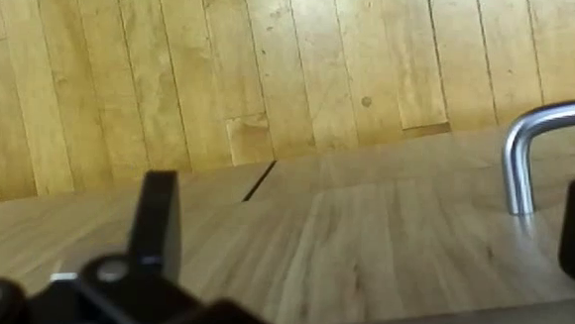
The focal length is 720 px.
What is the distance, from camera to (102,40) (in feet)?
3.220

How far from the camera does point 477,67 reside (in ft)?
3.066

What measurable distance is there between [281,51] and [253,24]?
0.170 ft

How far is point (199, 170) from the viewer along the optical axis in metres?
0.992

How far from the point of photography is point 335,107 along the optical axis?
3.156 feet

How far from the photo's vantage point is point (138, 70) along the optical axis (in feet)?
3.226

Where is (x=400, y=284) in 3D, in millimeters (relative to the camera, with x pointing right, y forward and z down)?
(27, 181, 30)

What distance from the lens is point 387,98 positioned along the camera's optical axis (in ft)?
3.127

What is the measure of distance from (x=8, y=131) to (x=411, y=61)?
57.4cm

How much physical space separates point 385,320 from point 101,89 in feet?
2.911

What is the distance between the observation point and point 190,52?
38.22 inches

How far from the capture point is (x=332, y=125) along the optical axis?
96.6 centimetres

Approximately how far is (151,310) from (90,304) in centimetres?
1.2

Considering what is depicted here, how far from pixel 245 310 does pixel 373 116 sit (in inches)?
34.40

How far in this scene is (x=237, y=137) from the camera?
0.983 meters

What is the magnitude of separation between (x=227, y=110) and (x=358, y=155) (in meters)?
0.205

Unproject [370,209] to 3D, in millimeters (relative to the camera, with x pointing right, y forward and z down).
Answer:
(29, 257, 16)

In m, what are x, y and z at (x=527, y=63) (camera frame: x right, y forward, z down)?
(0.301, 0.927, -0.125)
